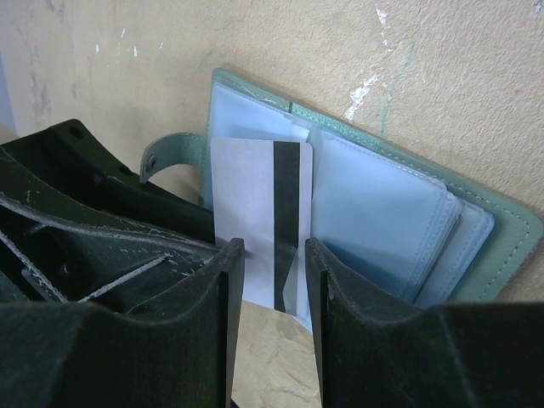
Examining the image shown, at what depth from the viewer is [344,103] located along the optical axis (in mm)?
134

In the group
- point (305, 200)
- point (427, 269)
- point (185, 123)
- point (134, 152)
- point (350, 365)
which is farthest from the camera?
point (134, 152)

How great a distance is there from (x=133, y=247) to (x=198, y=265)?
0.100 feet

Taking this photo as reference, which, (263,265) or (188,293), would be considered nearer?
(188,293)

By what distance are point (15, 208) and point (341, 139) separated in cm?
13.1

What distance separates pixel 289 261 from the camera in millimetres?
158

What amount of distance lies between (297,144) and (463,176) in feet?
0.206

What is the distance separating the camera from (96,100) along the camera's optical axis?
1.017 feet

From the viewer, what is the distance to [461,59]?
0.337 ft

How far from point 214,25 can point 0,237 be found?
0.465 ft

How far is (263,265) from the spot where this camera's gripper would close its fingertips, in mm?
22

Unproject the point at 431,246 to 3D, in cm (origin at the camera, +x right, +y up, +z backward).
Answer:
(5.0, -1.2, -10.8)

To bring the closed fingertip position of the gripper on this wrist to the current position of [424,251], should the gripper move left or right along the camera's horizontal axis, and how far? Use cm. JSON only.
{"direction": "right", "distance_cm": 5.0}

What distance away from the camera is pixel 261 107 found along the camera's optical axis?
0.151 meters

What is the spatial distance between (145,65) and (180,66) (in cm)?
4.6

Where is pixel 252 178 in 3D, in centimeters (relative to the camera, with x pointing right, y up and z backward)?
(-1.2, 1.4, -15.5)

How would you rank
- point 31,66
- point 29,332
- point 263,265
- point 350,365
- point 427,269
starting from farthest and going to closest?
point 31,66 → point 263,265 → point 427,269 → point 350,365 → point 29,332

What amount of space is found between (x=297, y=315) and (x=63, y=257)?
11.4 cm

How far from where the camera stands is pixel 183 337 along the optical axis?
0.174ft

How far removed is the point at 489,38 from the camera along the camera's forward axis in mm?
97

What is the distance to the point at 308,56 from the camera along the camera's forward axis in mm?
141

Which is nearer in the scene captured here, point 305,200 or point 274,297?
point 305,200

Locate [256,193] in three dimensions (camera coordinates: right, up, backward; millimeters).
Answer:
(-10, 7, -156)

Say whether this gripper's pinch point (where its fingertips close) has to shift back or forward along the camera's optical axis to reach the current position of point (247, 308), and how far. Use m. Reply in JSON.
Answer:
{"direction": "forward", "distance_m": 0.064}

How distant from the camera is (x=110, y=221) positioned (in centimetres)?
14.8

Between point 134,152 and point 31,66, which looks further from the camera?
point 31,66

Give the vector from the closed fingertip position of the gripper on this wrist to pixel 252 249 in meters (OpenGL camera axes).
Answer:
(-0.011, -0.005, -0.018)
